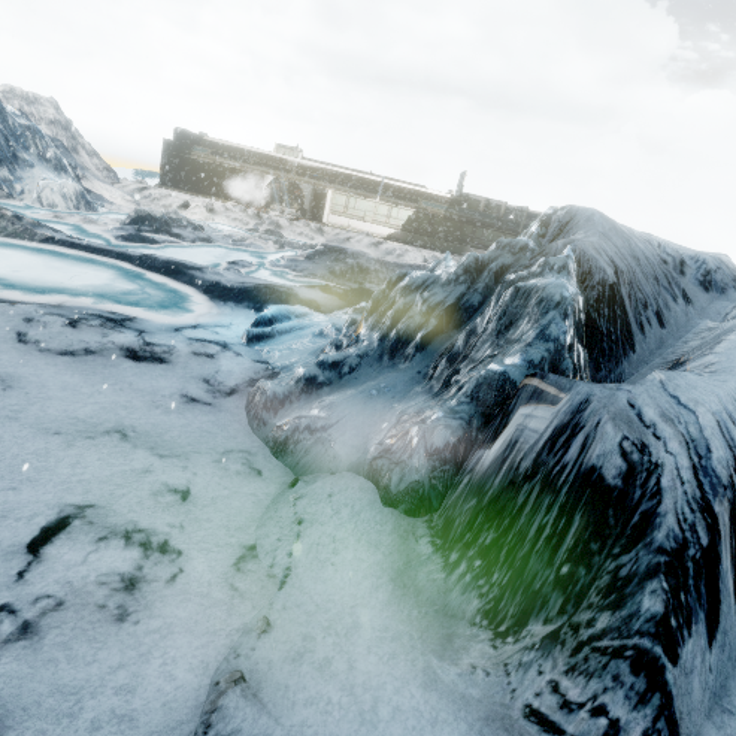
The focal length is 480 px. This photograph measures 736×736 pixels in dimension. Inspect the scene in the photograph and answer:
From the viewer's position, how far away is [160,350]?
1071 cm

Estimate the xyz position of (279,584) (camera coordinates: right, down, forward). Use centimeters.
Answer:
(-102, 250, 557)

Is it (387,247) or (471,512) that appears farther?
(387,247)

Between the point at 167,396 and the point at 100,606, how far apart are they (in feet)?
16.4

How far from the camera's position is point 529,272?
7.41 meters

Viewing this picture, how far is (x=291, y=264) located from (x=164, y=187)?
69.4 feet

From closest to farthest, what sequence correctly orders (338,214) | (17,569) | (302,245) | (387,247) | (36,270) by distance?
1. (17,569)
2. (36,270)
3. (302,245)
4. (387,247)
5. (338,214)

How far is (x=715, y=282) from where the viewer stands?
992cm

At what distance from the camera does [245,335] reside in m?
12.9

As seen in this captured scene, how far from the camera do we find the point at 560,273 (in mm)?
7165

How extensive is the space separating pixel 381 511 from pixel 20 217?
2066cm

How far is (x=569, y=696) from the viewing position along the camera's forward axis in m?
3.81

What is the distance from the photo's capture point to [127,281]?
55.5ft

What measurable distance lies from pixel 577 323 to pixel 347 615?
4862mm

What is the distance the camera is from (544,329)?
636 centimetres

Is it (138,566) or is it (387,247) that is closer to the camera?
(138,566)

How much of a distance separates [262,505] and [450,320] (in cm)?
457

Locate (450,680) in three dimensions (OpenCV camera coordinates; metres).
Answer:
(0.72, 2.76, 4.33)

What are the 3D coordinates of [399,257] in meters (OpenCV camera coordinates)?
(2.27, -8.14, 34.85)

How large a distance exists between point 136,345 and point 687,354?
10619 mm

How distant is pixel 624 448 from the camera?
409 centimetres

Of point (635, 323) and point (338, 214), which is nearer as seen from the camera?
point (635, 323)

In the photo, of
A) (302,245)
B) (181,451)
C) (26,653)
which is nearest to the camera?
(26,653)
